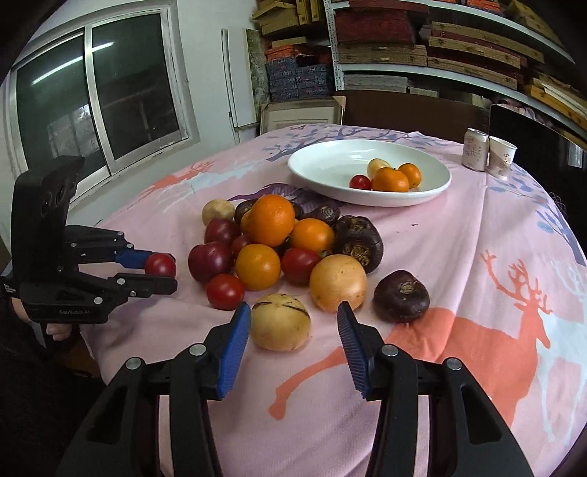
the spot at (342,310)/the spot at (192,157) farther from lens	spot at (192,157)
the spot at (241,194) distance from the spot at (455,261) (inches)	12.1
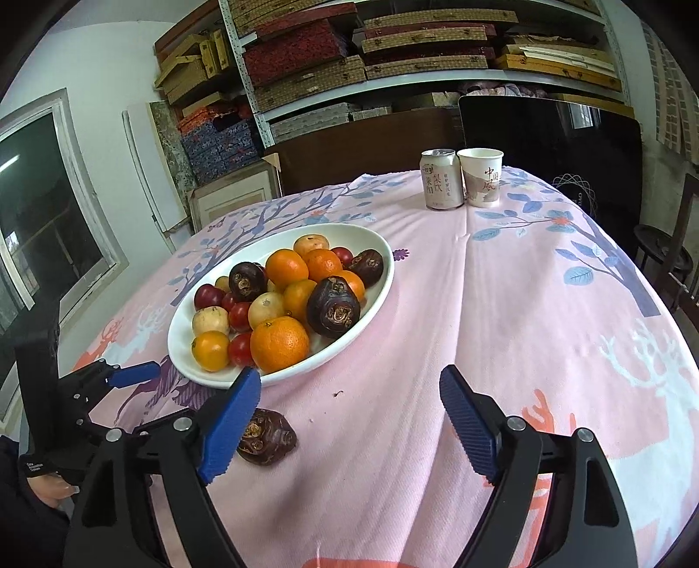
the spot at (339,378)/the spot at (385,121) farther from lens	spot at (385,121)
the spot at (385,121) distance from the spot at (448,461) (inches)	47.1
